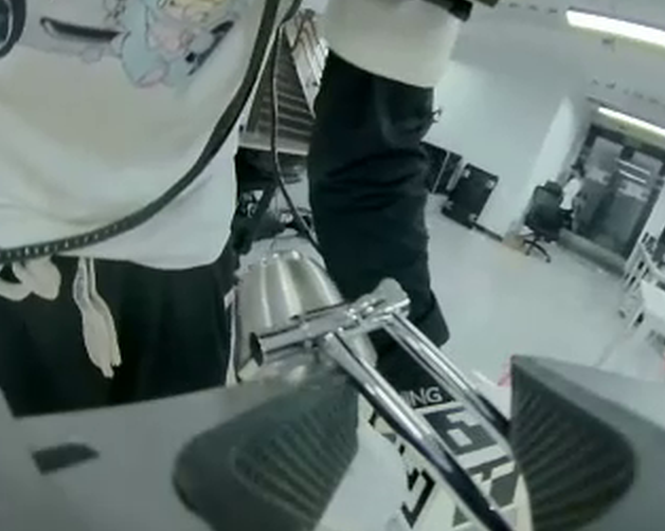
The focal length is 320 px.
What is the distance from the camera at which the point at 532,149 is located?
356.4 cm

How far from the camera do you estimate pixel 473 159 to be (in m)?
4.17

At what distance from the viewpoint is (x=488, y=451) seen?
0.630ft

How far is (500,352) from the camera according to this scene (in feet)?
6.95

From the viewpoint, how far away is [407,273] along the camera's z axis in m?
0.28

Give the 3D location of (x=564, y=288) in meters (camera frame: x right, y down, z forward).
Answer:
(2.725, 0.393, 3.215)

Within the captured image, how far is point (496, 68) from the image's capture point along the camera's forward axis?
3.56 m

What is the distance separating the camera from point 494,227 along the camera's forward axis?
4232 millimetres

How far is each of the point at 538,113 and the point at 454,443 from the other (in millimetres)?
4663

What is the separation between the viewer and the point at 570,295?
3.10 metres

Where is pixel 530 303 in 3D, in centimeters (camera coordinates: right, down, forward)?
(192.3, 45.4, 280.7)

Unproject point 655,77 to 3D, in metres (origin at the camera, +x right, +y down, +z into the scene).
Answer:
(3.595, -2.083, 2.000)

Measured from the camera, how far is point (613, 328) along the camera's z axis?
2.50 meters
